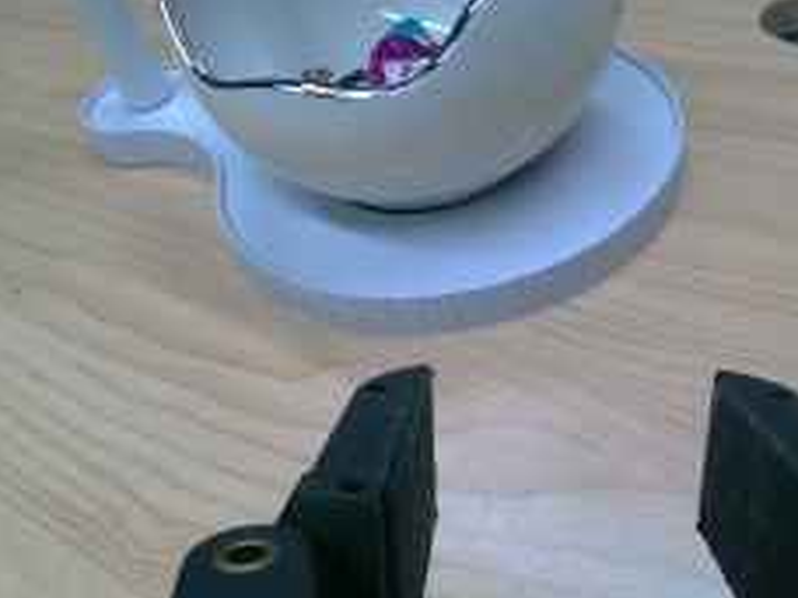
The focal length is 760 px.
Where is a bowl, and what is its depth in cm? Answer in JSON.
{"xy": [393, 92], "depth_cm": 18.9}
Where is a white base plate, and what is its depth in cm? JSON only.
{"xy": [456, 267], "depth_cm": 22.9}
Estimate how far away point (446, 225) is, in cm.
24.2
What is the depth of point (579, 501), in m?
0.190
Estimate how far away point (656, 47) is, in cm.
32.6
